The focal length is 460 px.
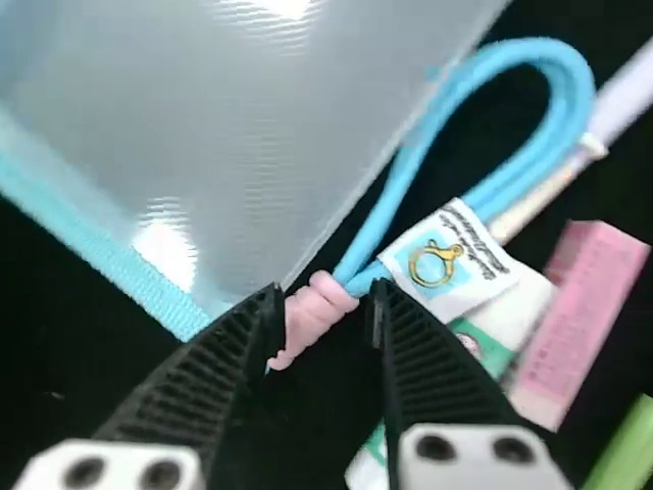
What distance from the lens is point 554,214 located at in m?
0.14

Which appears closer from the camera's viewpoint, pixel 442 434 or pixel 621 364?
pixel 442 434

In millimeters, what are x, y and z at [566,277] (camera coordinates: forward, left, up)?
(127, -67, -10)

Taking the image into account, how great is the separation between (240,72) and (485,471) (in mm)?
124

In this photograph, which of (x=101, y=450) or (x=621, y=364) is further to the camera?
(x=621, y=364)

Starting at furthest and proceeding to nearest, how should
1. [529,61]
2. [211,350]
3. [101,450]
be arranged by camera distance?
1. [529,61]
2. [211,350]
3. [101,450]

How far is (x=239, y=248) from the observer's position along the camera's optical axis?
146 millimetres

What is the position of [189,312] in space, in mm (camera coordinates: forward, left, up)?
(145, 41, -23)

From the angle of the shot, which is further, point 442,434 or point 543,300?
point 543,300

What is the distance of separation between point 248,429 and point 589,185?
130mm

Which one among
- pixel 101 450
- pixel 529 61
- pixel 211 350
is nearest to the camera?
pixel 101 450

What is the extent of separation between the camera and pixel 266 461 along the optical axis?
147 millimetres

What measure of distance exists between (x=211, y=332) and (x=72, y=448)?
38mm

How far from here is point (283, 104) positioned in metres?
0.14

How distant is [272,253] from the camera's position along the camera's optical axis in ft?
0.48

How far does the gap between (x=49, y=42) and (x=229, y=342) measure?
0.11 metres

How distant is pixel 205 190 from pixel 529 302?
9.9cm

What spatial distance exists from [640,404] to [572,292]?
4.4 centimetres

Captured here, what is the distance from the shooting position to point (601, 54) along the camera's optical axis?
141 mm

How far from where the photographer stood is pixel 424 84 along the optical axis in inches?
5.59

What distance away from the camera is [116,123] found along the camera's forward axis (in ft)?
0.48

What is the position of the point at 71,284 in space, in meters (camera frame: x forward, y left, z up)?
(0.149, 0.079, -0.014)

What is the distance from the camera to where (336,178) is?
0.14 meters
